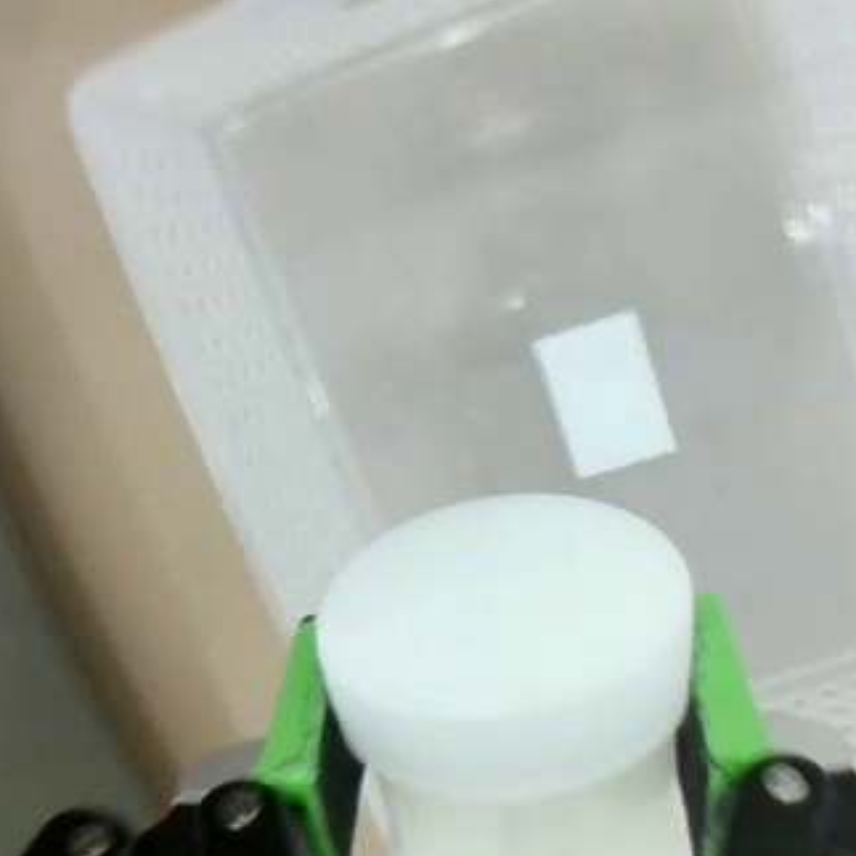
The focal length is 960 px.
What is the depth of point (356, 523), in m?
0.34
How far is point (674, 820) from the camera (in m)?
0.13
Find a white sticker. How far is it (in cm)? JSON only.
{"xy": [594, 369], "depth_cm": 32.3}
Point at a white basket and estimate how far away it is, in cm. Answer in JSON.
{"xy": [584, 104], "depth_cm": 30.1}
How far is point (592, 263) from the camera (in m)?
0.31
